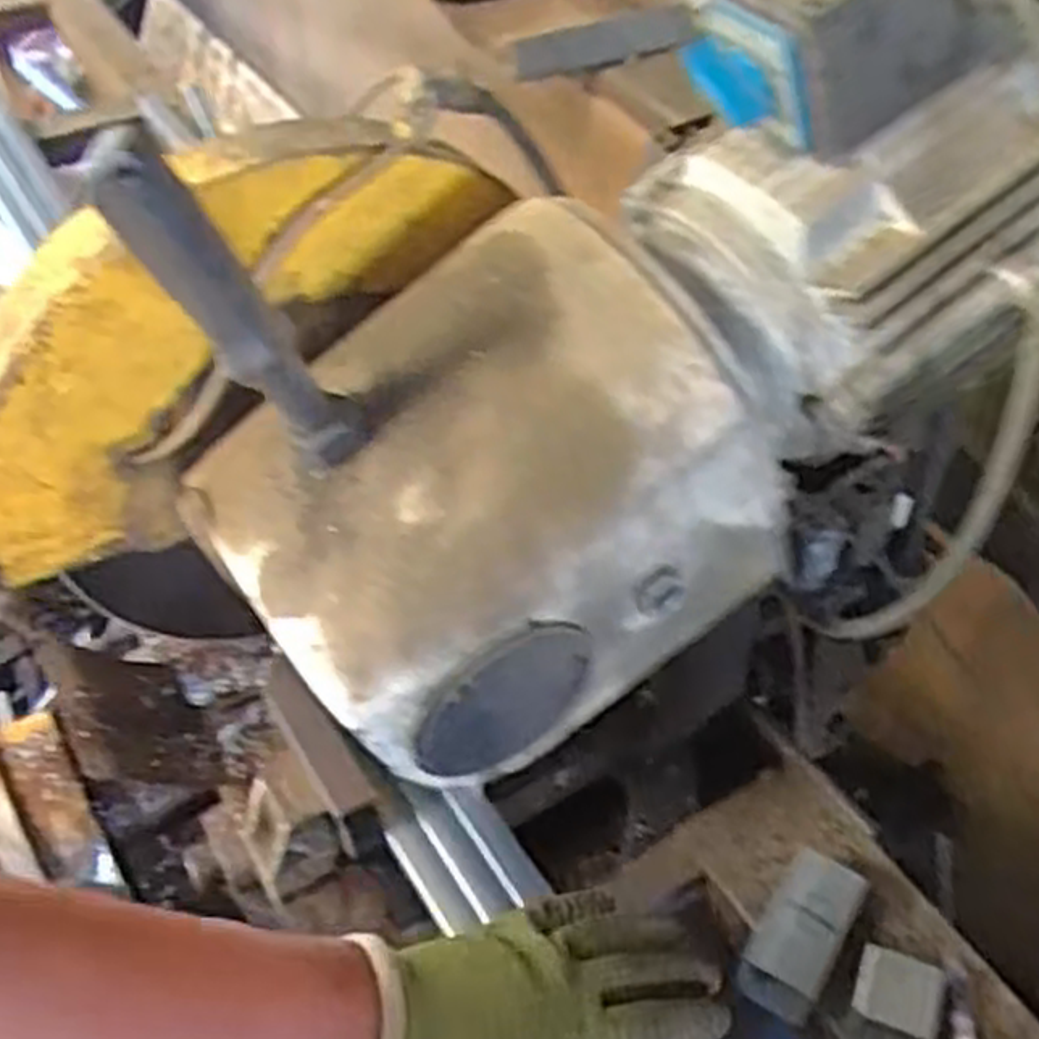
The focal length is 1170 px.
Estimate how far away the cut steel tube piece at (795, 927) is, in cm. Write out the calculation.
Edge pixels: (840, 862), (762, 1008)
Actual size ≈ 9.4 cm
Size in the image = √((840 − 762)² + (1008 − 862)²) = 166 px
Depth = focal length × actual size ÷ size in the image = 1170 × 9.4 ÷ 166 = 66.3 cm
